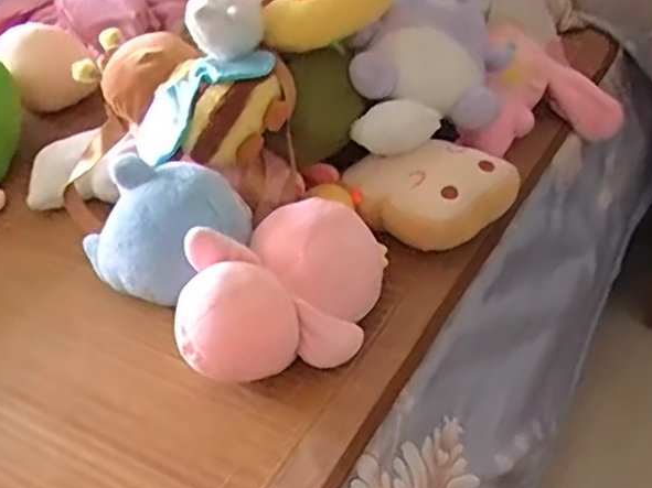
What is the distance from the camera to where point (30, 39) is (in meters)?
1.119

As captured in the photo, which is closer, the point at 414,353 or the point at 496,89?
the point at 414,353

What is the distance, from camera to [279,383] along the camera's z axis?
68.5 cm

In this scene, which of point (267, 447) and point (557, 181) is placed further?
point (557, 181)

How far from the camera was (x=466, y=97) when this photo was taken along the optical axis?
2.813 ft

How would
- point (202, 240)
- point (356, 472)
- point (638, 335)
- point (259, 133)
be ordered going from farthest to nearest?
point (638, 335) > point (259, 133) > point (202, 240) > point (356, 472)

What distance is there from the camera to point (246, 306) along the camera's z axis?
2.111ft

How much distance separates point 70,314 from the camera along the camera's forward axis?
0.788 metres

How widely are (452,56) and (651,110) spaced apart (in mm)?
541

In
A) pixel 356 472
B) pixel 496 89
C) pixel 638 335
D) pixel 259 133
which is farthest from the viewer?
pixel 638 335

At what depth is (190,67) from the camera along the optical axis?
2.566ft

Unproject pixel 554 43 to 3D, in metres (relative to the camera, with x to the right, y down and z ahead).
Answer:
(0.336, -0.295, 1.051)

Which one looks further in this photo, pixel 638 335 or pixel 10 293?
pixel 638 335

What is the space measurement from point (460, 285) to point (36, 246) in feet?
1.704

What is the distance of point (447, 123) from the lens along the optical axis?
34.74 inches

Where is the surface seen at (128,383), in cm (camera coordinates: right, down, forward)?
(-19.1, 13.6, 69.7)

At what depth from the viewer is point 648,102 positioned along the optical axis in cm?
118.5

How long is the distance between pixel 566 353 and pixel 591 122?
32.2 cm

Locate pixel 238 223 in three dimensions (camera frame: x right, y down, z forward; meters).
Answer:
(-0.088, -0.021, 0.731)

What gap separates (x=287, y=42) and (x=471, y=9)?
0.791 ft

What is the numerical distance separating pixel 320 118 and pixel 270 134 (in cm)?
6.0

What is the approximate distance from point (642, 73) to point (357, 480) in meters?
0.881

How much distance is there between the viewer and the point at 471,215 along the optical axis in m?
0.757
